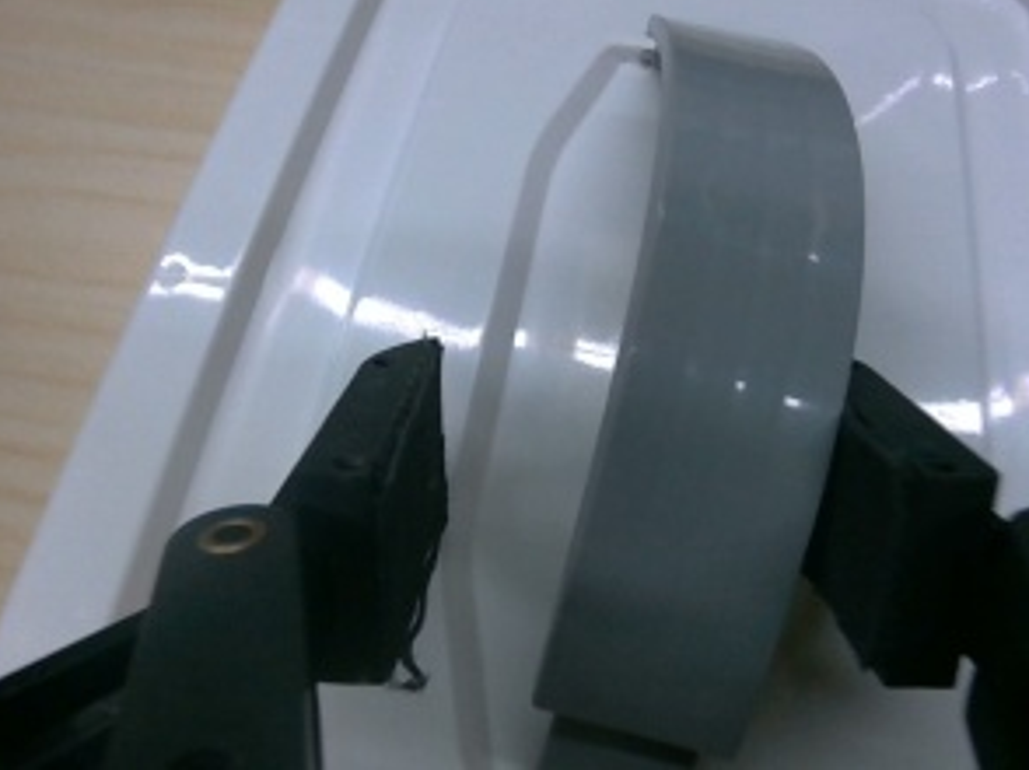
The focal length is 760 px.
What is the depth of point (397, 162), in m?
0.15
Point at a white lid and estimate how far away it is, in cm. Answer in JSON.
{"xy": [1027, 281], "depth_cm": 13.1}
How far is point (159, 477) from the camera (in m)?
0.12
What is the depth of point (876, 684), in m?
0.11
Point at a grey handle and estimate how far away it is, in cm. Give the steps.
Pixel: (726, 404)
Opposite edges: (609, 394), (833, 432)
Apparent span = sqrt((833 - 609)^2 + (432 - 394)^2) = 227 px
Physical span ≈ 2.2 cm
Depth = focal length * physical span / apparent span = 760 * 2.2 / 227 = 7.4 cm
